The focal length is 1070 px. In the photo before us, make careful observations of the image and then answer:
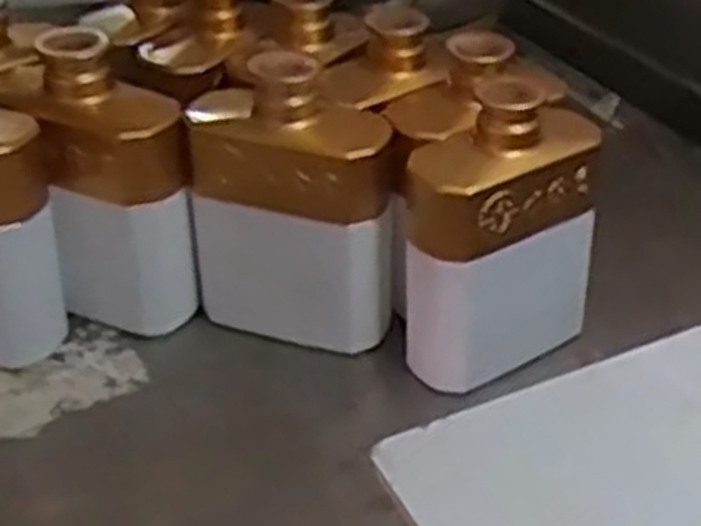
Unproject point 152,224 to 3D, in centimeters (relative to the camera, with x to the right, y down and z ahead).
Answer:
(-10.9, -2.2, 61.4)

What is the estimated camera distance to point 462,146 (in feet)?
1.823

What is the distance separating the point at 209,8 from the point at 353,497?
0.295m

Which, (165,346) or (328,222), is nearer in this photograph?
(328,222)

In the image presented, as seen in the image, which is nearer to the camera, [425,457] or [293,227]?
[425,457]

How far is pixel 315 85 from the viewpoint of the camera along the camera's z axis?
1.874ft

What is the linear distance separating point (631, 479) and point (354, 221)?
204 mm

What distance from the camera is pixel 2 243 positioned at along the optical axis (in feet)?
1.988

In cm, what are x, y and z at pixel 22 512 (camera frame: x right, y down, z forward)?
(-15.9, 12.2, 55.6)

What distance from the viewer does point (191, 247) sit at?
2.042 ft

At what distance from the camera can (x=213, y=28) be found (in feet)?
2.130

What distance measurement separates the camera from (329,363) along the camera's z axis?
623 mm

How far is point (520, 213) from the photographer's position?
0.540 metres

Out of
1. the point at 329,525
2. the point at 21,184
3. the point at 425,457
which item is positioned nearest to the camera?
the point at 425,457

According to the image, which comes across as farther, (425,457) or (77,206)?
(77,206)

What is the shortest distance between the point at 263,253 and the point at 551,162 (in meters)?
0.171

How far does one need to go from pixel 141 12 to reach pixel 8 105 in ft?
0.376

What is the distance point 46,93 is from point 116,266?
4.05 inches

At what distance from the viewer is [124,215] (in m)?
0.607

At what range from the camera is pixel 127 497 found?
56.3 cm

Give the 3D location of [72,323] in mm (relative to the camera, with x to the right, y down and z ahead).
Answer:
(-159, 35, 651)

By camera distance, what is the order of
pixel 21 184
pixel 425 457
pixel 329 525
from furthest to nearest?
pixel 21 184 > pixel 329 525 > pixel 425 457

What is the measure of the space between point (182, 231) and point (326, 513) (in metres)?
0.181
